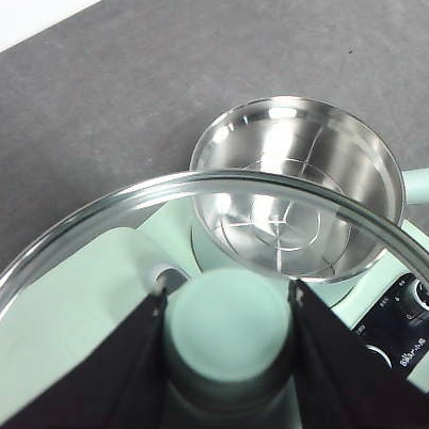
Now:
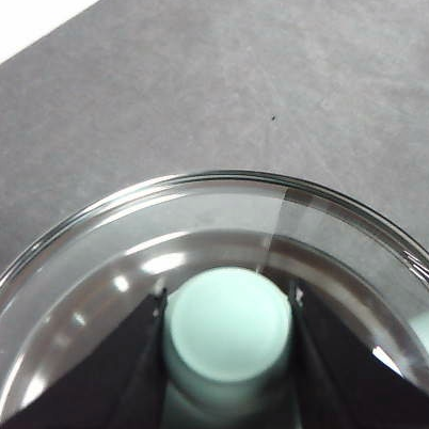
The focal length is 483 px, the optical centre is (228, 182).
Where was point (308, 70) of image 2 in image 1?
[386, 20]
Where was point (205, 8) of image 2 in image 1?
out of view
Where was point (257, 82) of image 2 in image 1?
[344, 22]
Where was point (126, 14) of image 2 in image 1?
out of view
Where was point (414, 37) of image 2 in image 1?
out of view
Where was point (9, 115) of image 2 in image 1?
[159, 13]
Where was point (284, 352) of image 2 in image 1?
moved
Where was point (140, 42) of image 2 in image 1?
out of view
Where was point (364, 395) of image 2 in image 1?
on the gripper
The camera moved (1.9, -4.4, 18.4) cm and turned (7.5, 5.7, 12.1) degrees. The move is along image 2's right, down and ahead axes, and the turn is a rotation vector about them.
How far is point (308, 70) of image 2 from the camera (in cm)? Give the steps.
In image 1: (386, 20)
Lens distortion: small
Without the rotation = (386, 20) rotated by (-7.5, -5.7, -12.1) degrees = (301, 68)
Shift in x = 301 - 308 = -7 px, too small to triangulate
Depth ≈ 52.3 cm
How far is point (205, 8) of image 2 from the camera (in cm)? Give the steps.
In image 1: out of view, so can't triangulate
Depth ≈ 59.8 cm
